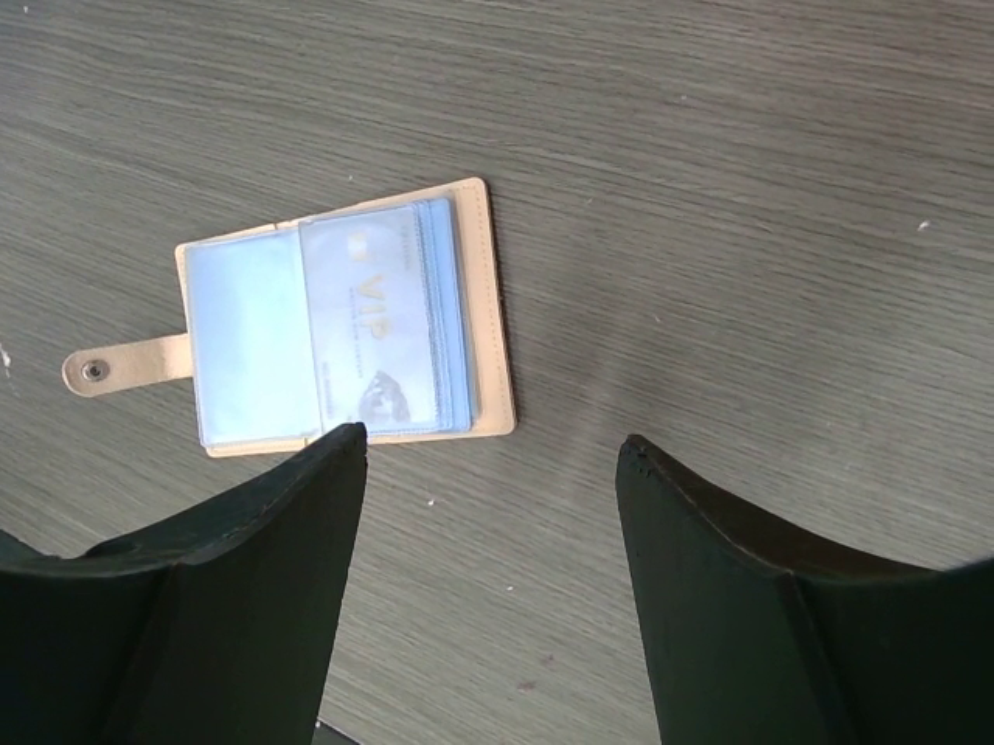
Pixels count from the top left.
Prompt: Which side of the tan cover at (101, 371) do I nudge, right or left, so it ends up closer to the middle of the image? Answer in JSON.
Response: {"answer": "left"}

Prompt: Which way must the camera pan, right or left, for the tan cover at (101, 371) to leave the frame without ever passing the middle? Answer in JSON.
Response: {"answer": "right"}

